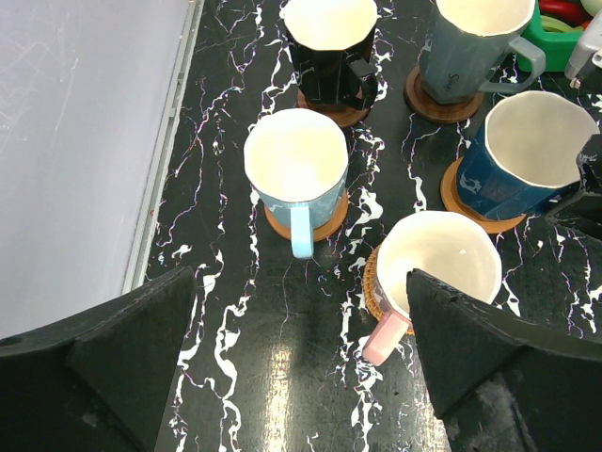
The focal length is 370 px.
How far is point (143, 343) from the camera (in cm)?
10.4
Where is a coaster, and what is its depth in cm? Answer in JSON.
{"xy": [450, 197], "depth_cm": 38.2}
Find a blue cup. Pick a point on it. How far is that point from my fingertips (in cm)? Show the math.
Where the fingertips would meet: pixel (297, 277), depth: about 14.9 cm
Blue cup: pixel (542, 137), depth: about 29.8 cm
Forward = object depth - fingertip depth = 29.8 - 14.9 = 14.9 cm
Right of the fingertips: about 19.9 cm
Down from the fingertips: about -9.5 cm
Total distance = sqrt(forward^2 + right^2 + down^2) = sqrt(14.9^2 + 19.9^2 + (-9.5)^2) = 26.6 cm
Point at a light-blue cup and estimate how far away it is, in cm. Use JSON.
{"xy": [295, 148], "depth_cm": 30.8}
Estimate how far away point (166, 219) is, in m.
0.410
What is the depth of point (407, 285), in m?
0.148
